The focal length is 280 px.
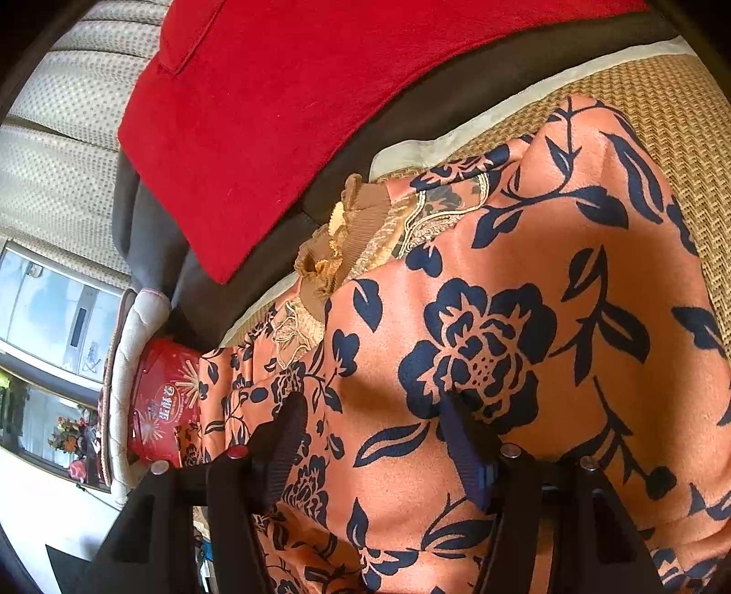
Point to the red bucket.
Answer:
(165, 402)

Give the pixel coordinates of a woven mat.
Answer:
[663,92]

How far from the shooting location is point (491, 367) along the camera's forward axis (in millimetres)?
123

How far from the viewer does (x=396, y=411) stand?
0.462 feet

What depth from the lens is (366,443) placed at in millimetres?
143

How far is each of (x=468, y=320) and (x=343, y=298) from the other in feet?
0.291

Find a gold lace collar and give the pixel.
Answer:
(338, 247)

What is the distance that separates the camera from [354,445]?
0.485 feet

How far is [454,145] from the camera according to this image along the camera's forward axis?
0.223 meters

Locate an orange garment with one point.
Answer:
[503,320]

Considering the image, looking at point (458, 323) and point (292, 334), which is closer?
point (458, 323)

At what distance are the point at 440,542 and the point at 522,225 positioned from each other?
163 mm

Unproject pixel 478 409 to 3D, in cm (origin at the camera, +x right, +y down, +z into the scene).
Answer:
(5.4, 4.6, 12.2)

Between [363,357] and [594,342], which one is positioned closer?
[594,342]

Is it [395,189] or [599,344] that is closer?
[599,344]

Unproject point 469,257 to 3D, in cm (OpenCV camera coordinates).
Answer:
(5.7, -3.2, 14.6)

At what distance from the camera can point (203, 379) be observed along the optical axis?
37.6cm

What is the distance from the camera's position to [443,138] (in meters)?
0.241

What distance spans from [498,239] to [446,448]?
0.112m

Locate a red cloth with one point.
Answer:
(274, 114)

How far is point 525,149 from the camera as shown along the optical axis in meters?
0.134

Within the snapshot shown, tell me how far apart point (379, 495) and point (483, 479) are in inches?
3.24
